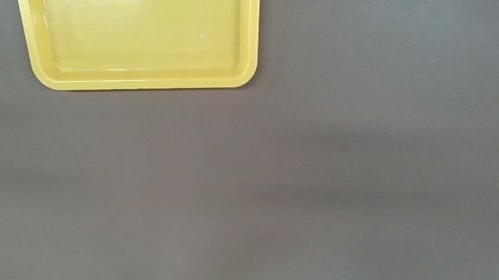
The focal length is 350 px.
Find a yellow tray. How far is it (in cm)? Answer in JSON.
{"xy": [139, 27], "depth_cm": 51.6}
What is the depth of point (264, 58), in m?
0.536
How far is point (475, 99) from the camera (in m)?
0.564
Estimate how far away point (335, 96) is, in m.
0.560
